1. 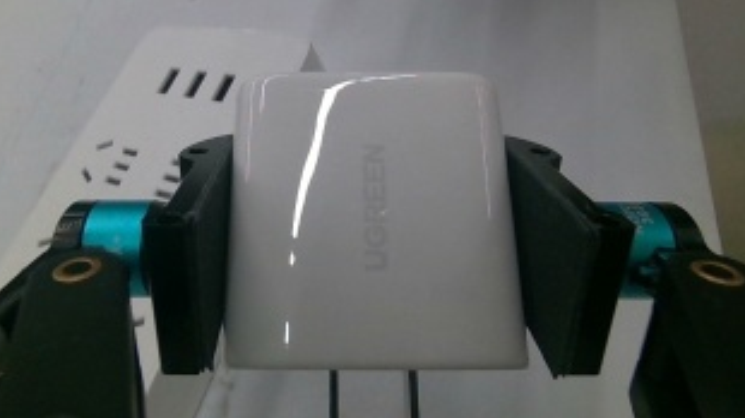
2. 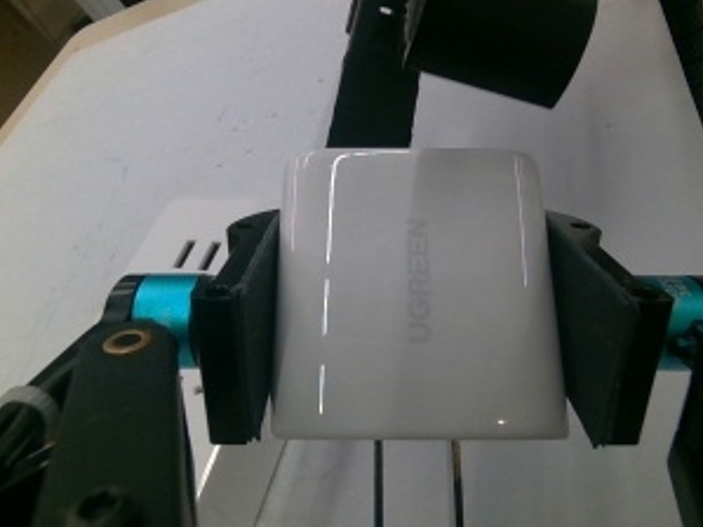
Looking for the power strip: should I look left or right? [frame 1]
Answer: left
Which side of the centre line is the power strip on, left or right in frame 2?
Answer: left
